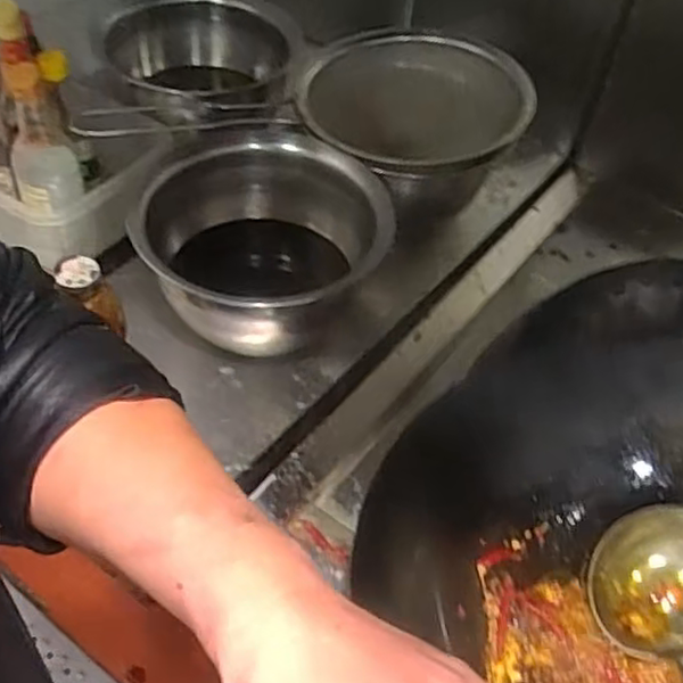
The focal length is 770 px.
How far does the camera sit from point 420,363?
916mm

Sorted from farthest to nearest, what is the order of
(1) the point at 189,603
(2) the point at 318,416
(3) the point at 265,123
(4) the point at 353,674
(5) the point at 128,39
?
1. (5) the point at 128,39
2. (3) the point at 265,123
3. (2) the point at 318,416
4. (1) the point at 189,603
5. (4) the point at 353,674

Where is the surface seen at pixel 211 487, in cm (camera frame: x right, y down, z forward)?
(-5.3, 5.9, 30.4)

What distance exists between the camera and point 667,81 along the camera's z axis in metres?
1.155

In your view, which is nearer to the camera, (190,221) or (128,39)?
(190,221)

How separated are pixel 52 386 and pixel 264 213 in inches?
24.84

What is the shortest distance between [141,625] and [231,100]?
3.271 ft

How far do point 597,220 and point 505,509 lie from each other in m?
0.734

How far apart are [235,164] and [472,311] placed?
338 millimetres

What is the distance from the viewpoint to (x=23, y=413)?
1.050 ft

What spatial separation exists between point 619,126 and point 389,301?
0.503m

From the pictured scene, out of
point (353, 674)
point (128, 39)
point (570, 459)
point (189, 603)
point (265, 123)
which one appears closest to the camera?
point (353, 674)

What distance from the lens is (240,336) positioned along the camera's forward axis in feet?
2.592

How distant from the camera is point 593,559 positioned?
2.121 feet

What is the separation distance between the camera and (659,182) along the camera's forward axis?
123.3 cm

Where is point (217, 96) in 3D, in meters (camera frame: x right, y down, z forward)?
(-0.153, -0.295, 0.948)

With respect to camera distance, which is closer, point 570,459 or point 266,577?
point 266,577

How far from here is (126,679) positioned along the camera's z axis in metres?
1.384

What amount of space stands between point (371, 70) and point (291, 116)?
0.178 meters

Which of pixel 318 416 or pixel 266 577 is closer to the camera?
pixel 266 577

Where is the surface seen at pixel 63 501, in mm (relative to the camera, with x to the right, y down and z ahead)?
(-113, 66, 305)

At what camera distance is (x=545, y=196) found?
1110 mm

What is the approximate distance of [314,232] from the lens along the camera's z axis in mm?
941
